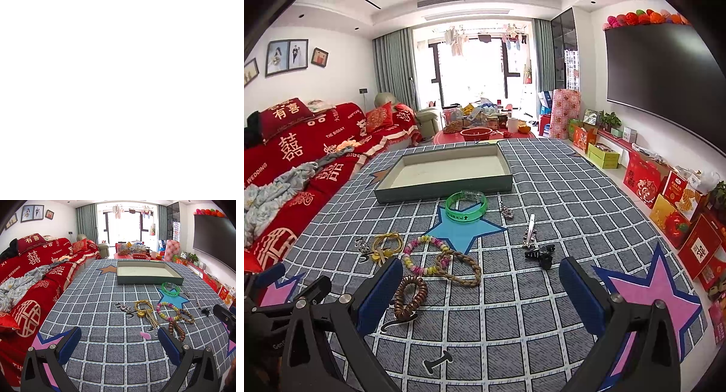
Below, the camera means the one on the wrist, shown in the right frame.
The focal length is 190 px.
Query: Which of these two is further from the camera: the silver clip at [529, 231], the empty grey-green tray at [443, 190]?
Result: empty grey-green tray
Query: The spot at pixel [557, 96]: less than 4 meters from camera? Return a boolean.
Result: true
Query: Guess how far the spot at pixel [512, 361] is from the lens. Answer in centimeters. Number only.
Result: 12.7
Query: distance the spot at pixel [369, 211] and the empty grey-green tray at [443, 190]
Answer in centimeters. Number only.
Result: 17.1
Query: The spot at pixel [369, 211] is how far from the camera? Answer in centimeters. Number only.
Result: 34.6
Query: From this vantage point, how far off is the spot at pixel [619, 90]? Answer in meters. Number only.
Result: 1.382
